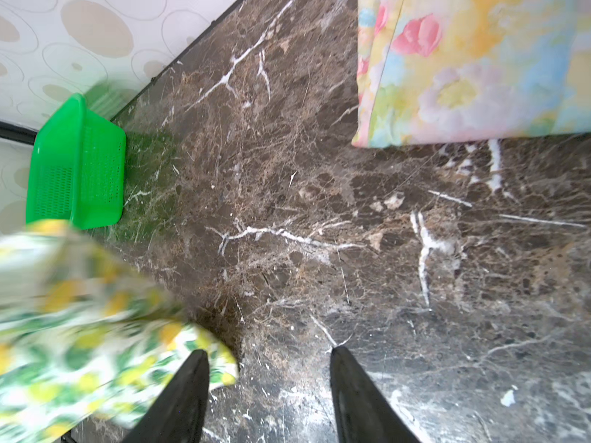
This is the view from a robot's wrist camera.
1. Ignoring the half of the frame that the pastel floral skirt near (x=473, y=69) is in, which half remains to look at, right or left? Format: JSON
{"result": "left"}
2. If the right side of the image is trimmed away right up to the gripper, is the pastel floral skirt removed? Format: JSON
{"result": "yes"}
